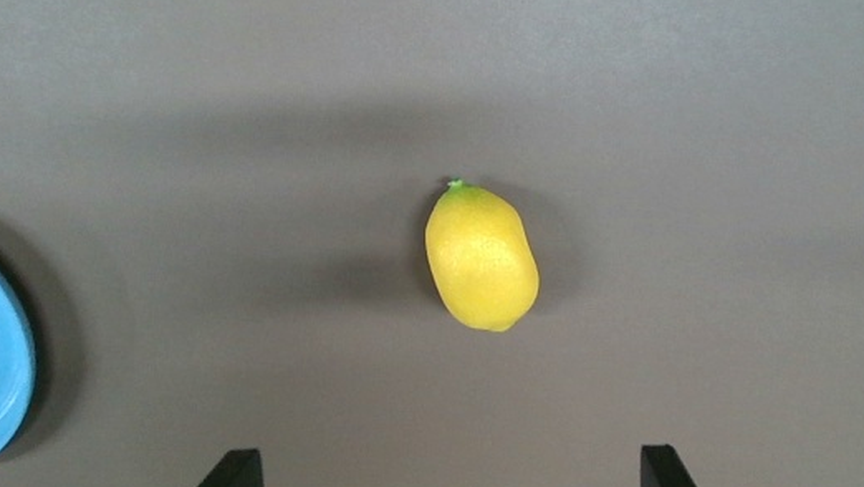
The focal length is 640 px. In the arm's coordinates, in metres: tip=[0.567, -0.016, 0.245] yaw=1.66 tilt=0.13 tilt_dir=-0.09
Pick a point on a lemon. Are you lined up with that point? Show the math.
Lemon: pixel (480, 259)
Where the gripper would land: (480, 244)
Error right in the picture: about 0.000 m
Error up in the picture: about -0.008 m
Picture right, in the arm's axes = (cos(yaw), sin(yaw)) = (cos(1.66), sin(1.66)) = (-0.089, 0.996)
Picture up, in the arm's axes = (-sin(yaw), cos(yaw)) = (-0.996, -0.089)
Move = error right * picture right + error up * picture up = 0.000 * (-0.089, 0.996) + (-0.008) * (-0.996, -0.089) = (0.008, 0.001) m
New position = tip + move = (0.567, -0.016) + (0.008, 0.001) = (0.575, -0.015) m
Distance to move = sqrt(0.008^2 + 0.001^2) = 0.008 m
Lined up (within 0.02 m)? 0.008 < 0.02, so yes
